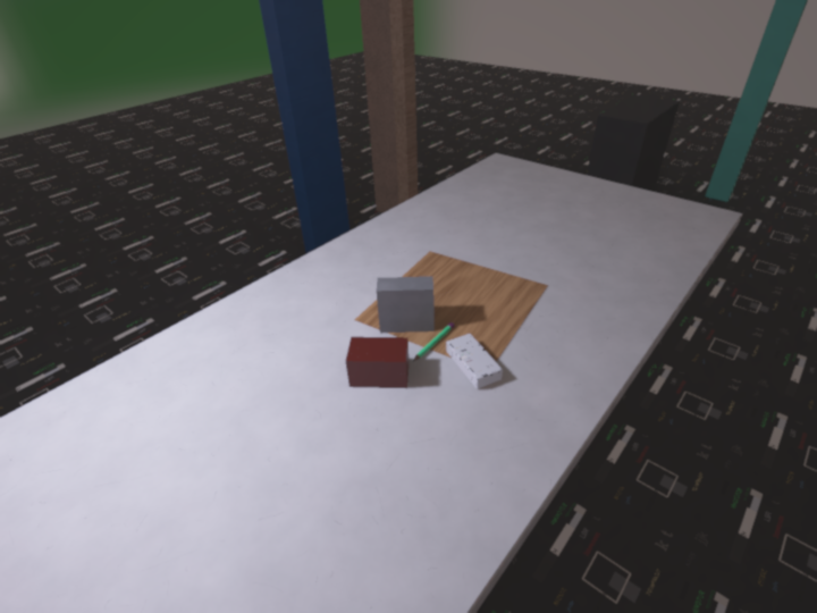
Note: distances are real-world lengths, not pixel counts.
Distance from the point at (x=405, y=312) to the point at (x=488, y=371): 16.4 cm
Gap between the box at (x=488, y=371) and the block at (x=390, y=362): 6.2 cm
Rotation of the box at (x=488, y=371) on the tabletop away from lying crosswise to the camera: 65°
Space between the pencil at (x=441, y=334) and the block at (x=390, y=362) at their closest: 0.5 cm
